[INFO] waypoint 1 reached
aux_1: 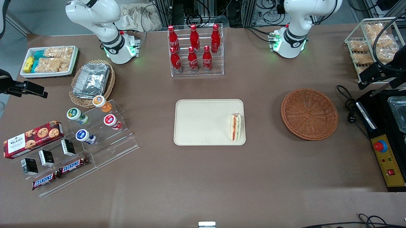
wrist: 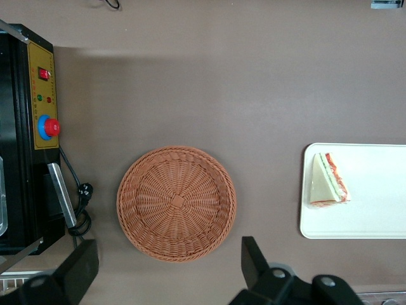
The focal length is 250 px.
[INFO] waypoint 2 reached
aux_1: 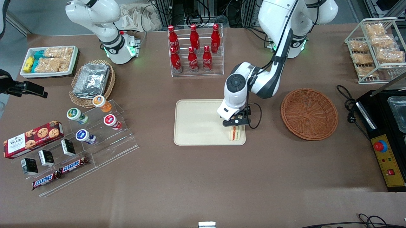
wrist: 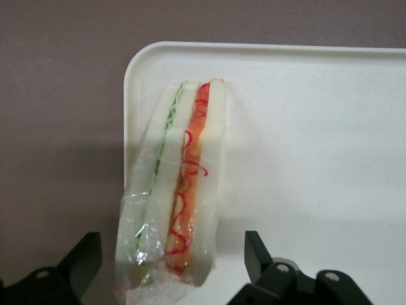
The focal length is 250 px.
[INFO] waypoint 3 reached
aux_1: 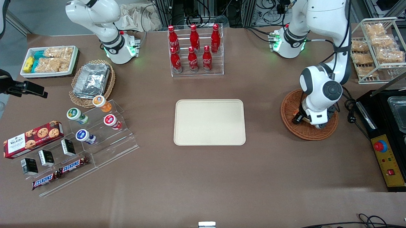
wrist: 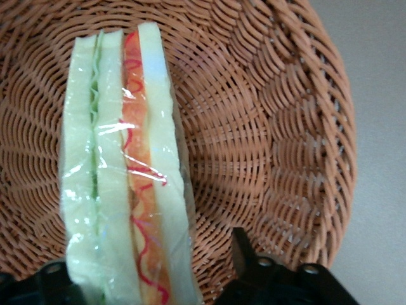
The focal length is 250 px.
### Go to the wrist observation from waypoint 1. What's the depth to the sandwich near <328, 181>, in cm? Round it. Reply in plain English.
The sandwich near <328, 181> sits about 60 cm away.

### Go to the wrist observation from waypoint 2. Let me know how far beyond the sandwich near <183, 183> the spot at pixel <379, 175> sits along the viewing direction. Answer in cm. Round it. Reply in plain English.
Around 6 cm deeper.

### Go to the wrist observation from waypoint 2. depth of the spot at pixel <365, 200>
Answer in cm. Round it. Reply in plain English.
Somewhere near 21 cm.

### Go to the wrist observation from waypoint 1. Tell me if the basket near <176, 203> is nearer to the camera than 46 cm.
No

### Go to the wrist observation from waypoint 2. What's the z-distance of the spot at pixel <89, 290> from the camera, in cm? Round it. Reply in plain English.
The spot at pixel <89, 290> sits about 24 cm away.

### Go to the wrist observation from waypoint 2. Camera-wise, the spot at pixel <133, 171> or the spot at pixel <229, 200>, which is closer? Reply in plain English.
Looks like the spot at pixel <133, 171>.

